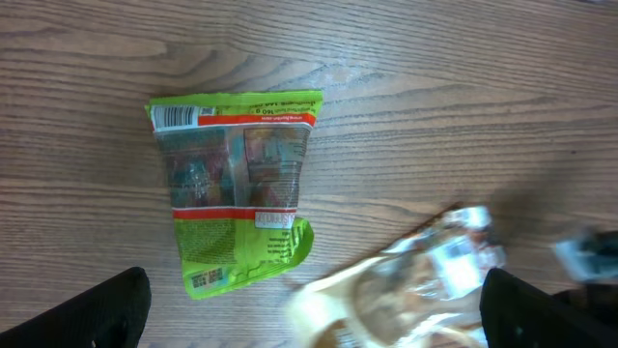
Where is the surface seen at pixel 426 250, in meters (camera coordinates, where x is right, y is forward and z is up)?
(0.126, 0.337, -0.082)

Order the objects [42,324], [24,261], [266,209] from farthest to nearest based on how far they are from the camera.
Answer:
[24,261], [266,209], [42,324]

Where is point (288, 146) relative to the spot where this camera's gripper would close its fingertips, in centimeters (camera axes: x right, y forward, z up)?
(-1.6, 14.7, 5.6)

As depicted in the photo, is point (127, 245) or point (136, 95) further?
point (127, 245)

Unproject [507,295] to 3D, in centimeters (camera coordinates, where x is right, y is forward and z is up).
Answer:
(4.9, 7.7, -3.0)

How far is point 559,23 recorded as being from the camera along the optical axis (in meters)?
0.303

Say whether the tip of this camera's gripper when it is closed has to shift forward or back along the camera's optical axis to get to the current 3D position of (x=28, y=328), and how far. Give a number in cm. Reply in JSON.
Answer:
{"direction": "back", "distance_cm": 3.4}

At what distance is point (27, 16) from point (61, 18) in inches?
0.90

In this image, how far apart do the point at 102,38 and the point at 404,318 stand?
0.398 meters

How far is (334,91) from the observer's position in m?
0.285

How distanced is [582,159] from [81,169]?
503 millimetres

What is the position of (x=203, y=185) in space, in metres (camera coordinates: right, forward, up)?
(-0.086, 0.254, -0.008)

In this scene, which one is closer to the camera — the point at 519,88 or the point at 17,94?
the point at 17,94

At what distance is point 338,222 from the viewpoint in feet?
1.031

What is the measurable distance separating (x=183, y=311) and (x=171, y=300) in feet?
0.058

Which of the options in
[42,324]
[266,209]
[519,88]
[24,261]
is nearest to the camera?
[42,324]

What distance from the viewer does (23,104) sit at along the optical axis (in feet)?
0.817

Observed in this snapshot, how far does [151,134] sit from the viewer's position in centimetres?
26.9

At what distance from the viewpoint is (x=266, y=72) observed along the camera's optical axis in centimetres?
27.2

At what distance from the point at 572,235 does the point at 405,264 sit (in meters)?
0.208

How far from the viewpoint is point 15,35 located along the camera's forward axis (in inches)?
9.38

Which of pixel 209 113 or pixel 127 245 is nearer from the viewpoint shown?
pixel 209 113

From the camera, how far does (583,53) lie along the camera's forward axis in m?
0.314

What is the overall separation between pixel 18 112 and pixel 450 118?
14.83 inches

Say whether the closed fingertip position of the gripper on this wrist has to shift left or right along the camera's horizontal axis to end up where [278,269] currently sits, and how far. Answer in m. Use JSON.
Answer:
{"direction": "left", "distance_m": 0.024}

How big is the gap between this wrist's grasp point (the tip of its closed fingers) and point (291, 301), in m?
0.252

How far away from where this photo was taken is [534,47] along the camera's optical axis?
30.4 cm
